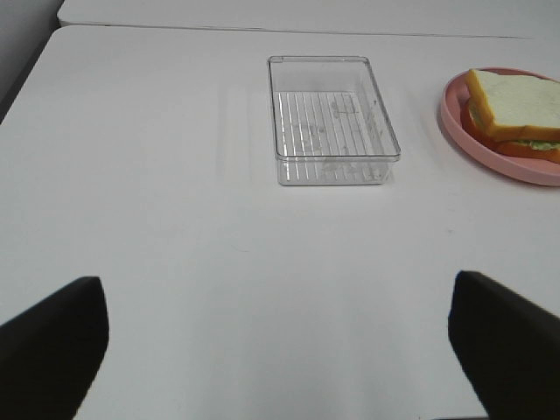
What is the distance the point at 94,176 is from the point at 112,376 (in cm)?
21.7

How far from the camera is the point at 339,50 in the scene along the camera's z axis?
0.661m

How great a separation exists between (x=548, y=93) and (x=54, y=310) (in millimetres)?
588

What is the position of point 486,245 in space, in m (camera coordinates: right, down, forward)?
(0.208, 0.055, 0.435)

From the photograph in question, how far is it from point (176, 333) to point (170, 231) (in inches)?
4.15

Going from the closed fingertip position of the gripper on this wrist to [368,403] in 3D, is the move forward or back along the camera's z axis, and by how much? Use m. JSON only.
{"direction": "forward", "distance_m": 0.209}

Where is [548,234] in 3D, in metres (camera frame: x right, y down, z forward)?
(0.278, 0.045, 0.449)

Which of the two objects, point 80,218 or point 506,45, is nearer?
point 80,218

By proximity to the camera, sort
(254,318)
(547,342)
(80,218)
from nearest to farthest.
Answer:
(547,342) < (254,318) < (80,218)

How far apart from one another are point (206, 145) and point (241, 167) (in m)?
0.054

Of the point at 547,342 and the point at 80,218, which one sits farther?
the point at 80,218

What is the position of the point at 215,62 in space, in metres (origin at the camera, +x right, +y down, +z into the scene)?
(-0.090, -0.184, 0.620)

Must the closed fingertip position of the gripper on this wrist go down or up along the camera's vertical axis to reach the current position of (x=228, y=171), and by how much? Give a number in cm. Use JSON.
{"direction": "up", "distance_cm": 5.4}

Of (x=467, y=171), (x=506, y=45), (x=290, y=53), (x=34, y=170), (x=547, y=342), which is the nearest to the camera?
(x=547, y=342)

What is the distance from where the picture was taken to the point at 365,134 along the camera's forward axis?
53.7 cm

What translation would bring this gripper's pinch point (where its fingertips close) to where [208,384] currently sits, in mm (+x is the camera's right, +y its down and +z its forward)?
(-53, 116, 212)

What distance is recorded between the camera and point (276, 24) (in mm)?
701

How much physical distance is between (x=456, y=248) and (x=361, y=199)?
0.343 ft

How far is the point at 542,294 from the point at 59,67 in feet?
2.061

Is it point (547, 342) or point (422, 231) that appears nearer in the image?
point (547, 342)

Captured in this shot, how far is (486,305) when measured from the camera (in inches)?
4.08

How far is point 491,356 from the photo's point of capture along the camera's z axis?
10.2cm

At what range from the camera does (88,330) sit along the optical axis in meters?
0.109

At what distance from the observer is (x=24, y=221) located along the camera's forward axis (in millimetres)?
422

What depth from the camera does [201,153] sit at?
1.634 feet

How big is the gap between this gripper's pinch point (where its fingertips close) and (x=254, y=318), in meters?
0.261

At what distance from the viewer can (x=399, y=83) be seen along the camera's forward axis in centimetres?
61.3
